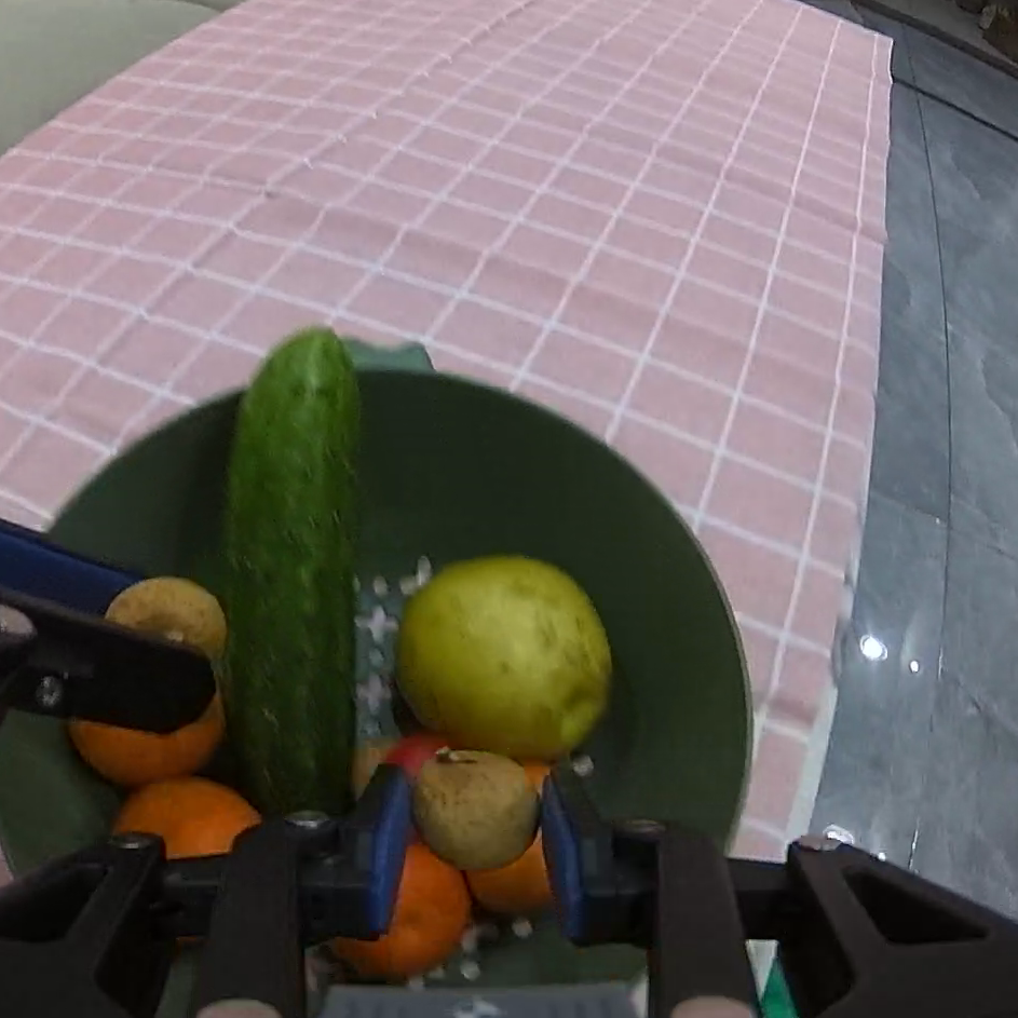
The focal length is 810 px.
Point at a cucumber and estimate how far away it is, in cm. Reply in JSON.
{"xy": [290, 570], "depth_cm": 20.4}
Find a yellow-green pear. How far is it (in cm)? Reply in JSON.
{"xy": [503, 654], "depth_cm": 21.5}
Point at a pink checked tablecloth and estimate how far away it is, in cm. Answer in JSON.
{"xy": [467, 159], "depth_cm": 43.4}
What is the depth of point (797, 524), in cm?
31.7
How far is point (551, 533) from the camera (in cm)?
24.4
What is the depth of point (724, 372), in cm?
35.7
